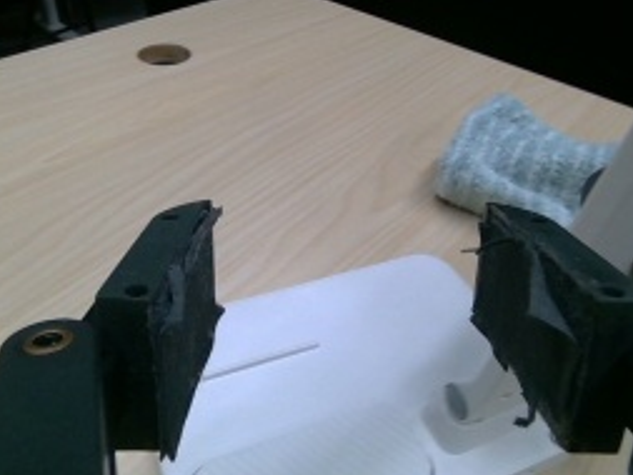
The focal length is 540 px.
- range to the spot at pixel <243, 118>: 0.421 meters.
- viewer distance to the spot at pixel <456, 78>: 0.518 meters.
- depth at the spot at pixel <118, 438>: 0.077 meters.
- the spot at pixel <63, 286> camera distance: 0.276 meters.
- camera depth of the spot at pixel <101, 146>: 0.373 meters.
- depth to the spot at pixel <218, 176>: 0.361 meters.
